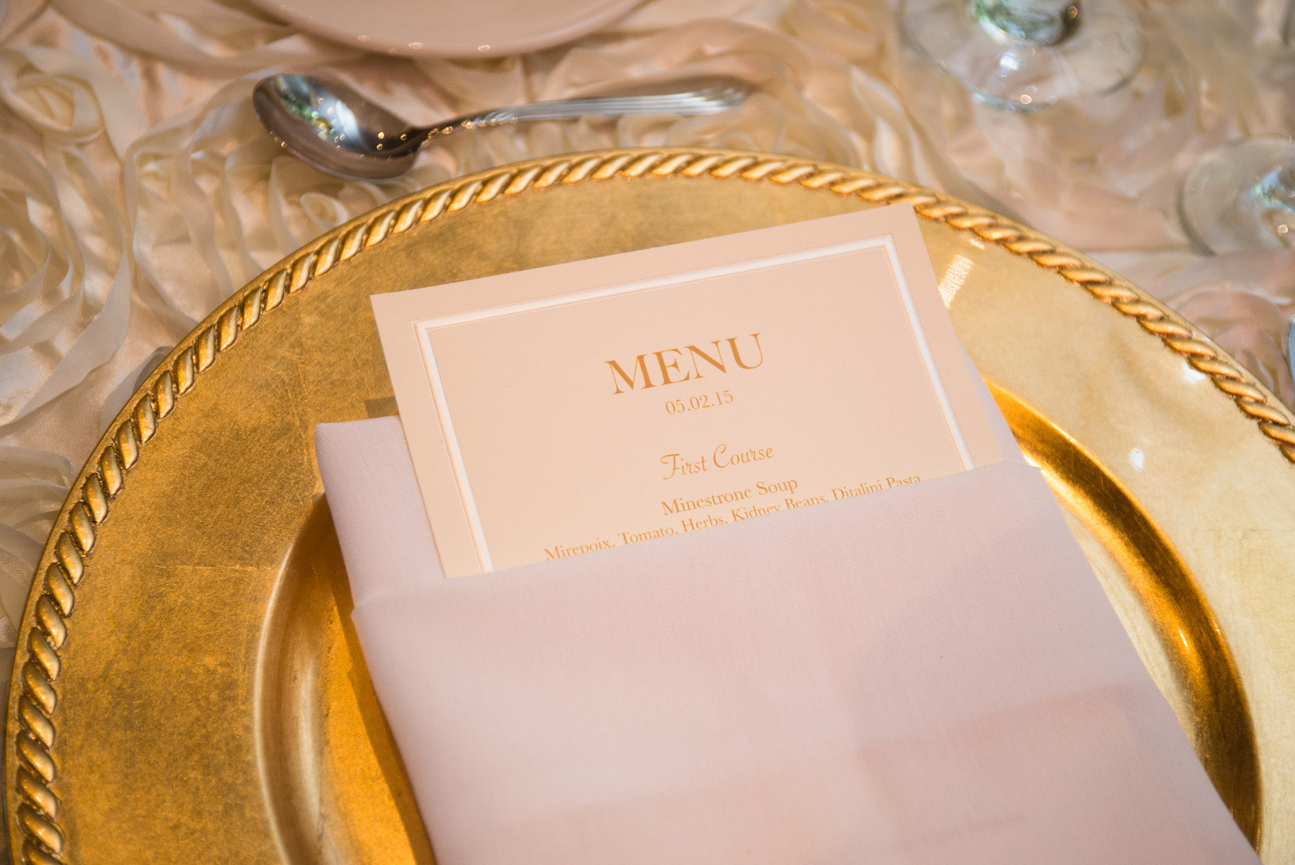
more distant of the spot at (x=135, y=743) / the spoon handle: The spoon handle.
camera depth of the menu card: 23.4cm.
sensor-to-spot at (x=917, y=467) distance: 23.4cm.
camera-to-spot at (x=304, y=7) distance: 28.4cm.
